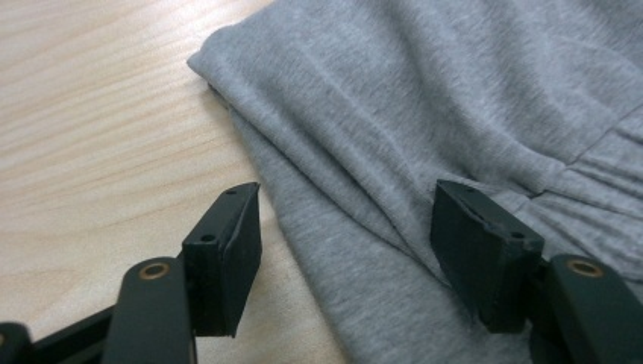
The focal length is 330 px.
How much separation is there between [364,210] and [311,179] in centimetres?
1.8

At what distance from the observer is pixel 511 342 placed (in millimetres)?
78

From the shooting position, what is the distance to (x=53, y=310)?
10.2 cm

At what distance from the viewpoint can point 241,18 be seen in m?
0.169

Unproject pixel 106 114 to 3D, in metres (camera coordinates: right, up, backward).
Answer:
(-0.091, 0.029, -0.138)

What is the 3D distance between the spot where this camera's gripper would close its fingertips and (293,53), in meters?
0.061

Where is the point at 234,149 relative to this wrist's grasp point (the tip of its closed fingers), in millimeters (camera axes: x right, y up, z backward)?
(-44, 21, -17)

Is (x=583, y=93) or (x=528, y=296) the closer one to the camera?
(x=528, y=296)

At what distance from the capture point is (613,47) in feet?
0.344

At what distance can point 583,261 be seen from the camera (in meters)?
0.063

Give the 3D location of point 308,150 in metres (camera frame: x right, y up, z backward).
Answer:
(-0.004, 0.010, -0.100)

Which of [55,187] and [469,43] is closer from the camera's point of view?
[469,43]

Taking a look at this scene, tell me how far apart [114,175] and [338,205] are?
8.9 centimetres

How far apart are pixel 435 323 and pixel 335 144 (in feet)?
0.176

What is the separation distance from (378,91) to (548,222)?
0.059 meters

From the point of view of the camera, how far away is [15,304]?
0.103 meters

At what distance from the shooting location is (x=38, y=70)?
150 mm

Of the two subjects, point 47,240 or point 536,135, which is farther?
point 47,240

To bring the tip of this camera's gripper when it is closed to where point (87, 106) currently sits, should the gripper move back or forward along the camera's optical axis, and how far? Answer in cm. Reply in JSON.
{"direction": "forward", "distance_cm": 2.7}

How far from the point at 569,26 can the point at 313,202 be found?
107 mm

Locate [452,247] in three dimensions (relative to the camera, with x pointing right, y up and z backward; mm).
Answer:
(32, -16, -80)

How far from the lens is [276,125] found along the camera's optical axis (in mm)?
106

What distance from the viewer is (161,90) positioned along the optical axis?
0.476 feet

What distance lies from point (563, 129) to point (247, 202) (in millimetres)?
86

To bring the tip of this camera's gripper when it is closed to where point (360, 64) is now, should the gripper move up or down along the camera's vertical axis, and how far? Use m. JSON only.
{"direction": "up", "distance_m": 0.046}

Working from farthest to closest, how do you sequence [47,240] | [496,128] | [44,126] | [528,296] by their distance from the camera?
[44,126] > [47,240] > [496,128] > [528,296]

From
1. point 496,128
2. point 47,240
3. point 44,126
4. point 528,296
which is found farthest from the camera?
point 44,126
